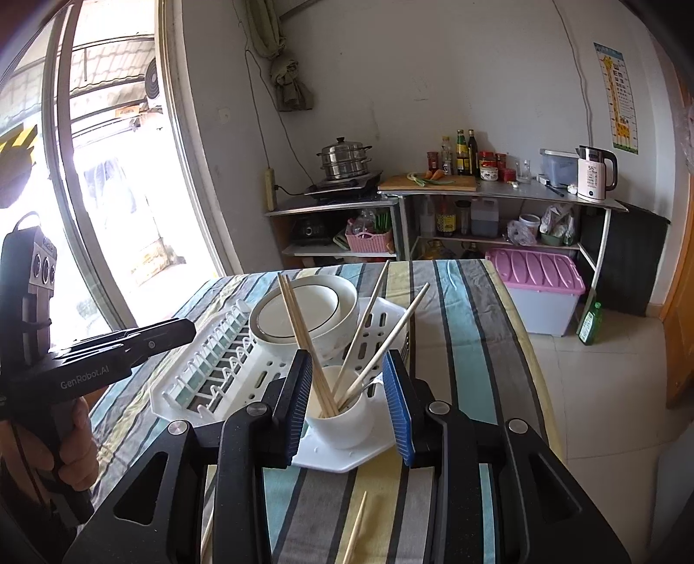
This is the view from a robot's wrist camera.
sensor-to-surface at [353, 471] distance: 8.9in
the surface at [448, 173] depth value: 50.3in
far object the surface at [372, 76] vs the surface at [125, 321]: the surface at [372, 76]
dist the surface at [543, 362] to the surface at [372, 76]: 69.7in
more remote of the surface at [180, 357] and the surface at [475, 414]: the surface at [180, 357]
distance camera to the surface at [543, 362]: 38.4in
